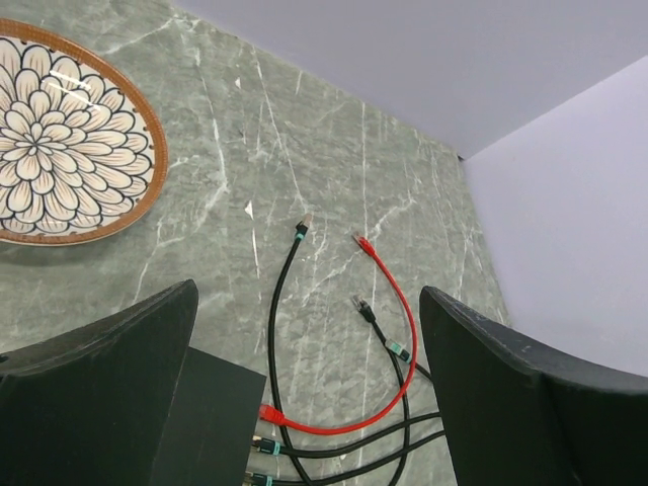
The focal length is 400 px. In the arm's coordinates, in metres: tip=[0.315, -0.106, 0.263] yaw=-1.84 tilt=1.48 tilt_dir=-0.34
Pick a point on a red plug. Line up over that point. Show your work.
Red plug: at (268, 414)
Where the gripper would land: (116, 395)
Error right in the image ≈ 0.134 m
Error up in the image ≈ 0.001 m
Image right, in the arm's axes = (cos(yaw), sin(yaw)) = (cos(-1.84), sin(-1.84)) = (-0.266, -0.964)
Image up, in the arm's axes = (-sin(yaw), cos(yaw)) = (0.964, -0.266)
Move = error right × image right + error up × image up = 0.134 × (-0.266, -0.964) + 0.001 × (0.964, -0.266) = (-0.035, -0.129) m
Goal = tip + move = (0.315, -0.106) + (-0.035, -0.129) = (0.280, -0.235) m
Distance to move = √((-0.035)² + (-0.129)²) = 0.134 m
Already lined up (within 0.02 m)? 0.134 ≥ 0.02, so no
